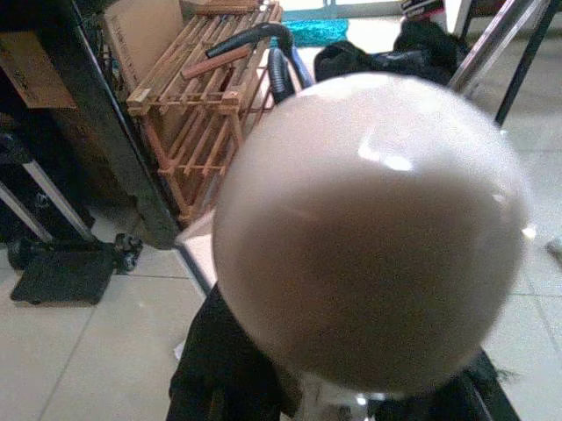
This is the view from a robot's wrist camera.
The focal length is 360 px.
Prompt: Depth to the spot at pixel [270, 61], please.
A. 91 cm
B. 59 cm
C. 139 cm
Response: A. 91 cm

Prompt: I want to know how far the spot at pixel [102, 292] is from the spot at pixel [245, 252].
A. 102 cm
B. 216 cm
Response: A. 102 cm

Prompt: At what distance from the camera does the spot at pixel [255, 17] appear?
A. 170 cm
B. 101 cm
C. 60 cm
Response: B. 101 cm

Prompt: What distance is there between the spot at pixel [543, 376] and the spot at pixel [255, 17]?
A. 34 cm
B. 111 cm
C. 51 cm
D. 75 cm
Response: B. 111 cm

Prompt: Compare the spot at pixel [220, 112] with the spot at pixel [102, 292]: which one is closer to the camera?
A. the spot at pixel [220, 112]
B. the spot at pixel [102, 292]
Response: A. the spot at pixel [220, 112]

